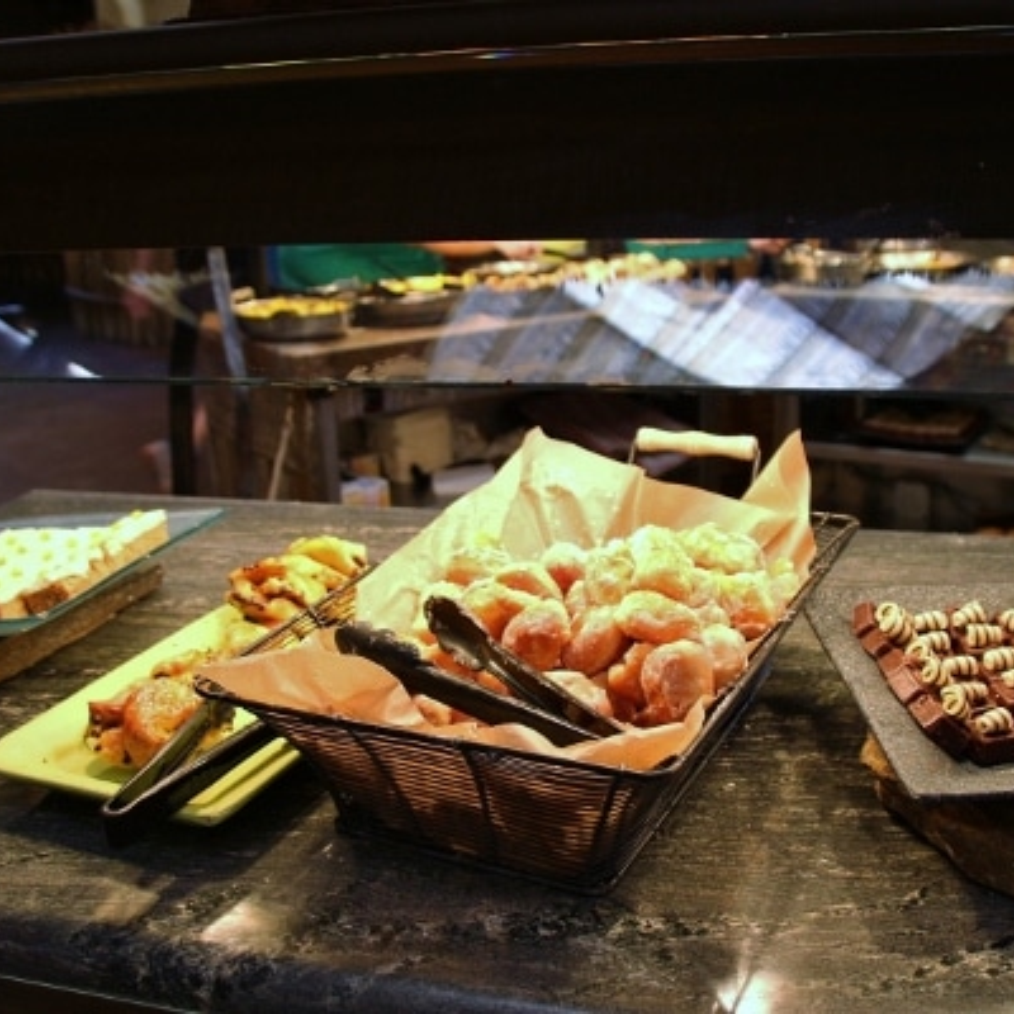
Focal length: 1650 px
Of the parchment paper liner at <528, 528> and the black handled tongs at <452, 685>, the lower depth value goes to the black handled tongs.
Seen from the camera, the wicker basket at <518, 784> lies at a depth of 30.4 inches.
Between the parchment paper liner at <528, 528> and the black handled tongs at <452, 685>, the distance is 11.0 inches.
